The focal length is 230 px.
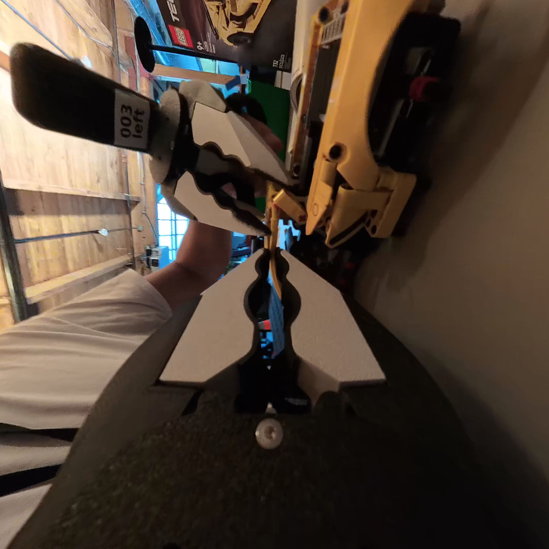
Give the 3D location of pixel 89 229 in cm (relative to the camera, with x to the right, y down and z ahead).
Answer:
(-306.5, -75.3, 382.5)

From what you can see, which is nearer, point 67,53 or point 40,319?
point 40,319

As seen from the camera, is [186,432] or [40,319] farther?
[40,319]

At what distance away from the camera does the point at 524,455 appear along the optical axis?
64mm

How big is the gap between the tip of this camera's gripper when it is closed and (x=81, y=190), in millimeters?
4421

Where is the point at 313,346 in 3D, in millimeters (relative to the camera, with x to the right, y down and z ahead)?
(12, 23, 73)

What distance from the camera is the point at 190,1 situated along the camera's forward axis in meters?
0.396

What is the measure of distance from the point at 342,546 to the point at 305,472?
1.0 centimetres

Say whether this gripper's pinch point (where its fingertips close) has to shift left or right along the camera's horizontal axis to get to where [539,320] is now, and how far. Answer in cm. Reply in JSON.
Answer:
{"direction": "right", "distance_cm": 7.2}

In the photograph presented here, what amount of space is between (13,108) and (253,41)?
12.519ft

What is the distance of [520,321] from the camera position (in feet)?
0.218

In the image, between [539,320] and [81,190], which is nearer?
[539,320]

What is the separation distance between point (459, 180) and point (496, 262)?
1.39 inches

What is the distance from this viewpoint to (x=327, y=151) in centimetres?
9.2

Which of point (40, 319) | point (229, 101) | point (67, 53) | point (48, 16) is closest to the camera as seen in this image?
point (229, 101)

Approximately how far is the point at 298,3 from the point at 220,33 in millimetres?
298

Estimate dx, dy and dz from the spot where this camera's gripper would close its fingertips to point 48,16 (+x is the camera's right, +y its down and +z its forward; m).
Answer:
(-2.886, -3.273, 2.785)

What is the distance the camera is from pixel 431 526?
3.8 cm

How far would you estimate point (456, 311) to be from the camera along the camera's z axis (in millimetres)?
87

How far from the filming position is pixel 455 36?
8.2 centimetres

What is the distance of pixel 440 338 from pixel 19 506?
12.60 inches

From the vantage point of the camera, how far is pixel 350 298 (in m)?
0.093

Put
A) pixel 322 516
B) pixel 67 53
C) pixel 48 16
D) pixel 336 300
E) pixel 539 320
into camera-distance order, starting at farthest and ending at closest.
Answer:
pixel 67 53
pixel 48 16
pixel 336 300
pixel 539 320
pixel 322 516

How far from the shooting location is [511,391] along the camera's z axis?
6.8 centimetres

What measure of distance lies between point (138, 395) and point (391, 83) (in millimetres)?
138

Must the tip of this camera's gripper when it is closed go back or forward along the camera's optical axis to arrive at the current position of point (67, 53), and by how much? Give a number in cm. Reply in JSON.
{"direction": "forward", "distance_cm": 307.5}

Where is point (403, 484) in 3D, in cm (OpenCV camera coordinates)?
(2.4, 3.9, 4.3)
